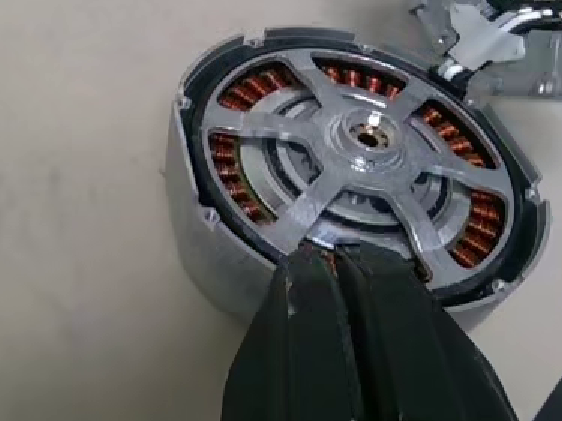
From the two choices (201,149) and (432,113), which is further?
(432,113)

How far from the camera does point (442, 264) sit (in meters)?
0.12

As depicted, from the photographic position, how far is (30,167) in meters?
0.14

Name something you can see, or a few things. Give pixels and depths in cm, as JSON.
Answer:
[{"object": "spoked rotor", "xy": [363, 152], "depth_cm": 12.8}]

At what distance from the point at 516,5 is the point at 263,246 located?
0.10 metres

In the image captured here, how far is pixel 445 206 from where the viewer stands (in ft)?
0.42

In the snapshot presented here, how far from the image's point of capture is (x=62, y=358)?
0.376 ft

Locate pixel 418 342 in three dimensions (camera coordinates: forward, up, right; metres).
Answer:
(0.069, -0.015, 0.016)

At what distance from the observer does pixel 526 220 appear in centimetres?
13.3

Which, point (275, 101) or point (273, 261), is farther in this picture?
point (275, 101)

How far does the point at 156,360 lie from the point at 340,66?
0.281 ft

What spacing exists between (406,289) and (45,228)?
0.09m

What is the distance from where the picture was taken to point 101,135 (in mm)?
150

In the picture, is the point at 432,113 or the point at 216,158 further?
the point at 432,113

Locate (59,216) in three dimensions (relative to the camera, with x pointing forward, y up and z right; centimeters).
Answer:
(13.3, -0.1, -5.0)

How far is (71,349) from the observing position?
0.12 metres

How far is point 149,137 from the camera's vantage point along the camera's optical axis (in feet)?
0.51

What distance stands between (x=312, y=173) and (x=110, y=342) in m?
0.05
